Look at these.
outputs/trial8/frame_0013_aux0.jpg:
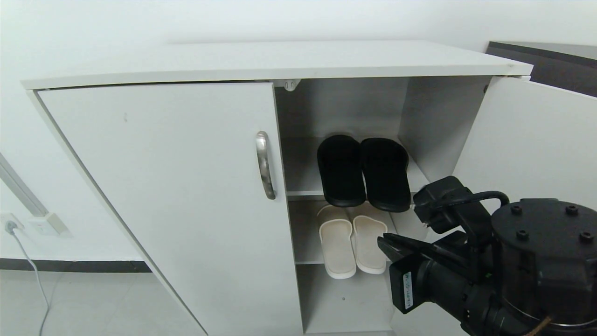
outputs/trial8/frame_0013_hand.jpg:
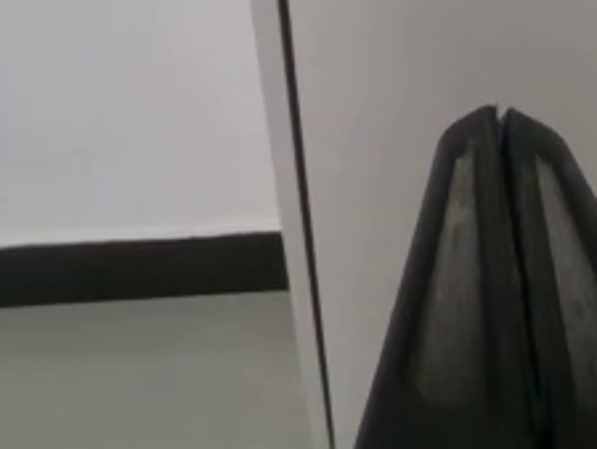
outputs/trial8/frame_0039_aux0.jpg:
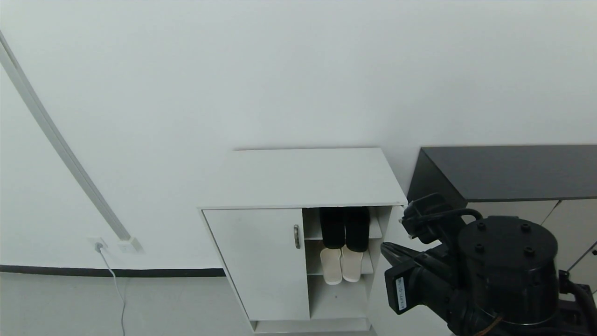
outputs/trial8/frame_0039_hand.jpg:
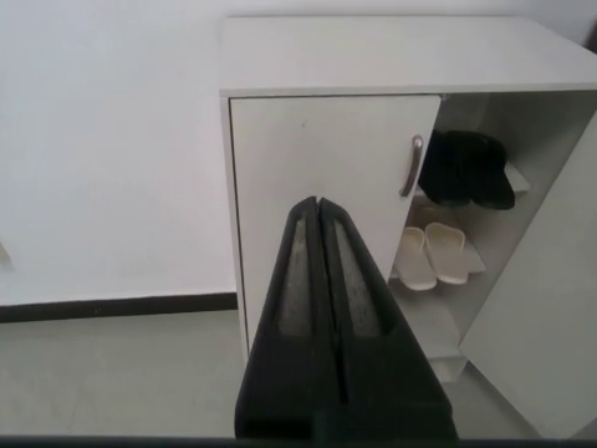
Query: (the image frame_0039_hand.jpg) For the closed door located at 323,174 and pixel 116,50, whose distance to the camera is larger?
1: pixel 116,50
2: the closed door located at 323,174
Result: 1
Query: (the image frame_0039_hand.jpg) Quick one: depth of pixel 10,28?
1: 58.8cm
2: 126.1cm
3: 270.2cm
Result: 1
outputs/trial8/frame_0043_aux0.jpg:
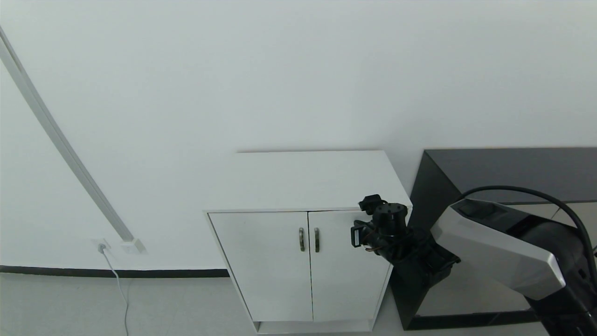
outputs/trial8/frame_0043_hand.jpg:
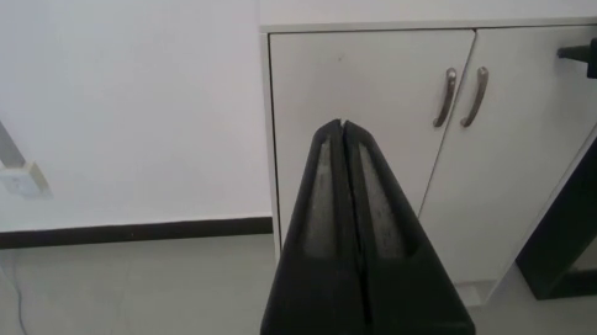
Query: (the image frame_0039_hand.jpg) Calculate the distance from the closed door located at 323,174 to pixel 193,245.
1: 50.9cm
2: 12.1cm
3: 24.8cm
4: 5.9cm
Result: 1
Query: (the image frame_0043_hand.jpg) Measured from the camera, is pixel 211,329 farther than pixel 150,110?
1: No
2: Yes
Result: 2
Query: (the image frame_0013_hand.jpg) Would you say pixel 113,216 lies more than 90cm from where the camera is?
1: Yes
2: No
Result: 2
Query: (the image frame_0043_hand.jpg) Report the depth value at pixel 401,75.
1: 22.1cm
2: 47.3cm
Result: 2
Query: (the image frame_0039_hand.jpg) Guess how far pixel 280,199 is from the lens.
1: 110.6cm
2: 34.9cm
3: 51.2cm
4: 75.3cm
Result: 3
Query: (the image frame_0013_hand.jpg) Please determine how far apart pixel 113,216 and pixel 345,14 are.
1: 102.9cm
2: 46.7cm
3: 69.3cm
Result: 2
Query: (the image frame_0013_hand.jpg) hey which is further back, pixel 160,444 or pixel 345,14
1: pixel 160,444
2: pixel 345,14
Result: 1
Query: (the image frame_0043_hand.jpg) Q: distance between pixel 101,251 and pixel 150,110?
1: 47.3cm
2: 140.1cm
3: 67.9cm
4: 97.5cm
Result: 1
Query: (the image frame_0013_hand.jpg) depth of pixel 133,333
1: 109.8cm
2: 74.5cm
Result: 2
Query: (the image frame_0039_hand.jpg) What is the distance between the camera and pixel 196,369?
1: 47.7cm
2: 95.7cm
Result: 2
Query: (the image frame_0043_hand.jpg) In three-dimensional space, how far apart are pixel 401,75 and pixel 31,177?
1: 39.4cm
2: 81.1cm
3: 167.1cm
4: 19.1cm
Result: 2
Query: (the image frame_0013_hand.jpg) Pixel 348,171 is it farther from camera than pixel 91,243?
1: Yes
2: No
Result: 2
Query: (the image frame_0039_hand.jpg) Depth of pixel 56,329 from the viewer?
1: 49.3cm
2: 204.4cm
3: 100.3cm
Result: 3
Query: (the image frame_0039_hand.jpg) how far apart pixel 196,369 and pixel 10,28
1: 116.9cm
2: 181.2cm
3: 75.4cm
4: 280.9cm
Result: 3
